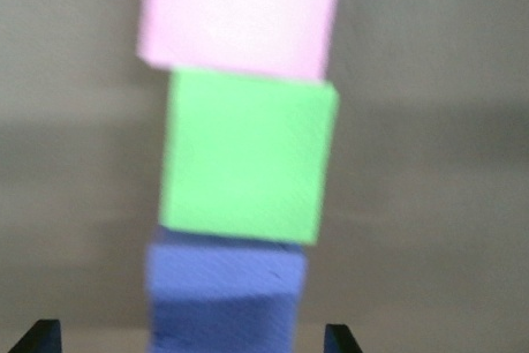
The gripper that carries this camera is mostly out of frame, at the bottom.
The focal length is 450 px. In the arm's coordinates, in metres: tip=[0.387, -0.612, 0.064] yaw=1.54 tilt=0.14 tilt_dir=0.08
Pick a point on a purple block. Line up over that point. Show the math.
Purple block: pixel (224, 316)
Spot straight below the gripper: (193, 341)
Error right in the image ≈ 0.012 m
Error up in the image ≈ 0.010 m
Image right, in the arm's axes = (cos(yaw), sin(yaw)) = (cos(1.54), sin(1.54)) = (0.031, 1.000)
Image up, in the arm's axes = (-sin(yaw), cos(yaw)) = (-1.000, 0.031)
Move = error right × image right + error up × image up = 0.012 × (0.031, 1.000) + 0.010 × (-1.000, 0.031) = (-0.010, 0.012) m
Goal = tip + move = (0.387, -0.612) + (-0.010, 0.012) = (0.377, -0.600) m
Distance to move = √((-0.010)² + 0.012²) = 0.016 m
Lined up already (within 0.02 m)? 0.016 < 0.02, so yes
